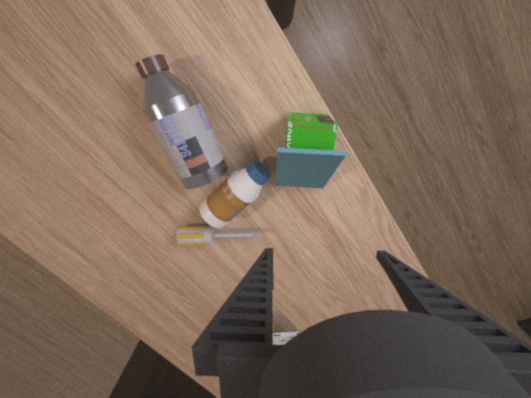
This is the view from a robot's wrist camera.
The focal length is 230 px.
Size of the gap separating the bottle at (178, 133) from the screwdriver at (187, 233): 8 cm
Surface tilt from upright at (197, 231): 23 degrees
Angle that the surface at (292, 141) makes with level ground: 0 degrees
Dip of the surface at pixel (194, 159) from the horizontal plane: 20 degrees
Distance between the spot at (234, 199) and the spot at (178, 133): 10 cm
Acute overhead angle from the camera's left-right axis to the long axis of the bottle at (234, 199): 45 degrees
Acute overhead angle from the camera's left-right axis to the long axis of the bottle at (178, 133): 71 degrees
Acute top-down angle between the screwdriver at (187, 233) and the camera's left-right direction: 5 degrees
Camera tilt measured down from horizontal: 61 degrees
